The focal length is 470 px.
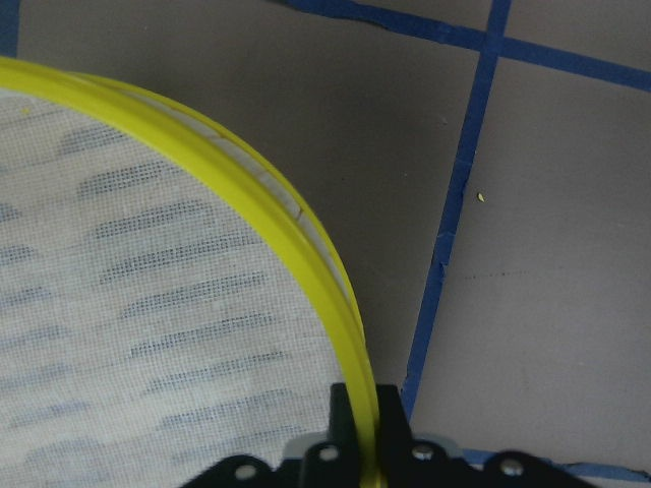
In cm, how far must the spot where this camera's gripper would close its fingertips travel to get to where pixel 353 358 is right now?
4.3

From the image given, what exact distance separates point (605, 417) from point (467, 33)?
24.8 centimetres

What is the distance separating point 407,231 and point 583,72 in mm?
125

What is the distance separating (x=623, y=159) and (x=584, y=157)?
23 mm

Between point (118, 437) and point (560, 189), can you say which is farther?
point (560, 189)

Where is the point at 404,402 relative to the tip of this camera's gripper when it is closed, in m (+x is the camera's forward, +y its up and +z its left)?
(0.125, -0.038, -0.034)

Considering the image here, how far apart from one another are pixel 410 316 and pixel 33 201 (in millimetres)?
196

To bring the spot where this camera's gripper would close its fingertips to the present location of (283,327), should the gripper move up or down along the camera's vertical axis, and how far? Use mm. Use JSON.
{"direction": "up", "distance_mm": 30}

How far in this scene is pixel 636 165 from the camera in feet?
0.864

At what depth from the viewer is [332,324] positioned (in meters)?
0.124

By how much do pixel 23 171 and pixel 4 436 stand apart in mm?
98

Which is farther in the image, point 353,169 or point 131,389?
point 353,169

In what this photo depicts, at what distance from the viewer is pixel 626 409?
0.298 meters

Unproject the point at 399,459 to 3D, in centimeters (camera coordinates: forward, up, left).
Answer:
(11.2, -5.1, -1.7)

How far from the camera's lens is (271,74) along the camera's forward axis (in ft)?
0.784

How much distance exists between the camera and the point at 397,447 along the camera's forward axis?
0.118m

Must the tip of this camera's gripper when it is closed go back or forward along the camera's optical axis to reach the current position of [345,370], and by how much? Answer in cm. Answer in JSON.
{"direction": "back", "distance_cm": 3.2}

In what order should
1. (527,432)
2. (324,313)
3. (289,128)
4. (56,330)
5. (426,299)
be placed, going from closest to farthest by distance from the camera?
(324,313) → (56,330) → (289,128) → (426,299) → (527,432)

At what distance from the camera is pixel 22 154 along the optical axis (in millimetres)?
146

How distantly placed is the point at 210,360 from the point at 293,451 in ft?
0.141

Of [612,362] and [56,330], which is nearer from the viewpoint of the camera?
[56,330]

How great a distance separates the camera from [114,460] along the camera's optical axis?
0.568 feet

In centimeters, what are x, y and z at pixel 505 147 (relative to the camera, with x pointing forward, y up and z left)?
(25.6, 5.2, -9.6)

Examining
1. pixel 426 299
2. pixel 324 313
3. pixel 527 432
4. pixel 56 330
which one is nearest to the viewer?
pixel 324 313

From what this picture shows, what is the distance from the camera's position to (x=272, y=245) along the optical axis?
0.382ft

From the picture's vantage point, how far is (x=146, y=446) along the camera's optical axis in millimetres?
172

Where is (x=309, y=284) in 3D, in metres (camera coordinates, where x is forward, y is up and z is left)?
(0.120, -0.010, 0.005)
